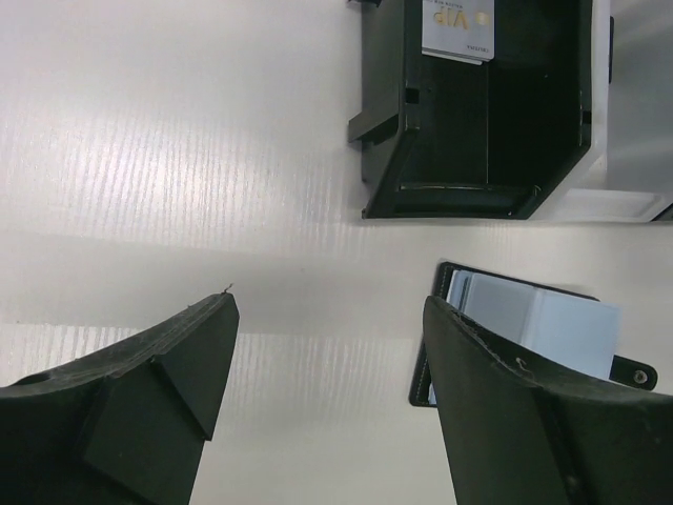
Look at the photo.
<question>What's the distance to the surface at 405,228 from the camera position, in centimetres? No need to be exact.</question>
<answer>28 centimetres</answer>
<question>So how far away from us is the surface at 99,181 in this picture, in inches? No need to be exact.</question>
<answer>9 inches</answer>
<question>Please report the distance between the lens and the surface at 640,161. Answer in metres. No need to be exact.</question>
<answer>0.31 metres</answer>
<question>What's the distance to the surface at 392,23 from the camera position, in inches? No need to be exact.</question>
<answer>8 inches</answer>
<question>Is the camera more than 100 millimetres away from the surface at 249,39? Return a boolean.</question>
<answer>true</answer>
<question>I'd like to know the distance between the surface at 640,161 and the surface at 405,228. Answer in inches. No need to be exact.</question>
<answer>8 inches</answer>
